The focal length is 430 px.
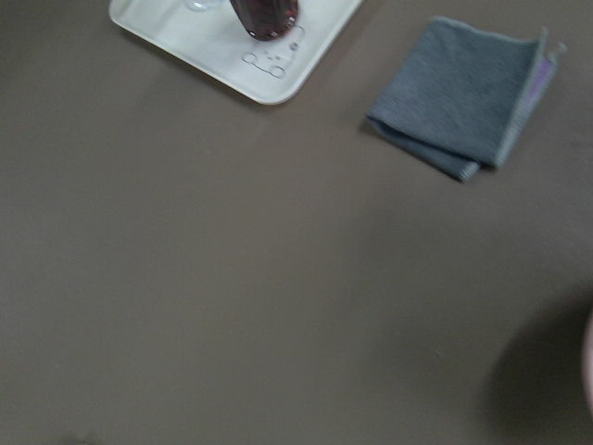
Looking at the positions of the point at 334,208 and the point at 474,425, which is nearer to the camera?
the point at 474,425

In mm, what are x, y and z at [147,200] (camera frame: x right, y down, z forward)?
(-165, -22, 472)

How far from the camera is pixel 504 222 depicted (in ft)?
1.17

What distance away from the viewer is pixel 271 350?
38.8 centimetres

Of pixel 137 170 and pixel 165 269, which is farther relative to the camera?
pixel 137 170

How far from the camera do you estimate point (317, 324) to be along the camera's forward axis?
38.2cm

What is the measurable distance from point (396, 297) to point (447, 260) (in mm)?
53

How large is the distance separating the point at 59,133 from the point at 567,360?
588mm

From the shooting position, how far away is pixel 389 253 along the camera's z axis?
379 millimetres

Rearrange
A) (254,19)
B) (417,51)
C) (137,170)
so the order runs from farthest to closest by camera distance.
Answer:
(137,170) > (254,19) > (417,51)

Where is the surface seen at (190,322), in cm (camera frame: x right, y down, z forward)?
(-10.5, 9.9, 41.9)

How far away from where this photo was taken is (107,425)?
41.6 centimetres

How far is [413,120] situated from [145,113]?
0.31m

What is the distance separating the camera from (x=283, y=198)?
423mm

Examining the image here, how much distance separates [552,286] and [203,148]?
1.164 feet

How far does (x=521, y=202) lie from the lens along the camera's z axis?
358 mm

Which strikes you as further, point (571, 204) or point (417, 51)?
point (417, 51)

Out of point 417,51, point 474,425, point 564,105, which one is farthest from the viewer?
point 417,51

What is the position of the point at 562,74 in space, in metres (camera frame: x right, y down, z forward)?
(0.233, -0.129, 0.375)

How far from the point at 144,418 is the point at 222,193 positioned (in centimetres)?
23.0

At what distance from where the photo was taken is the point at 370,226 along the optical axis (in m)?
0.39

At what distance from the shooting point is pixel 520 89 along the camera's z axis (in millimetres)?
379

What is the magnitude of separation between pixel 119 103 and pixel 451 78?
38.2 cm
